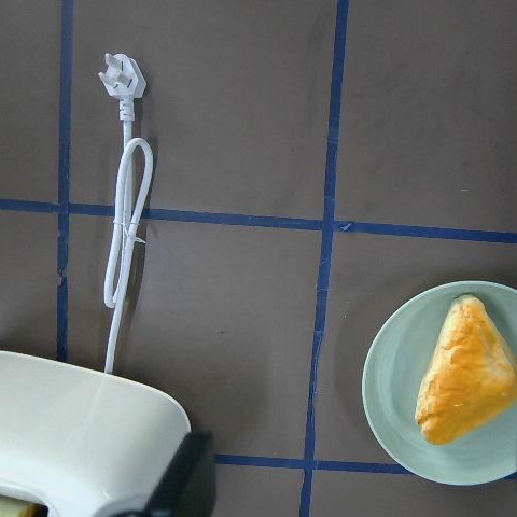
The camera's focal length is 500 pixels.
Input: How far ahead along the tool axis is the plate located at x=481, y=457 from the TCP (centimetres)? Round it.
Output: 32 centimeters
Input: Looking at the wrist feed, should the fingers be moved up or down to point at the plate?
Output: Down
Input: The plate is on the left or the right of the end effector?
Output: Right
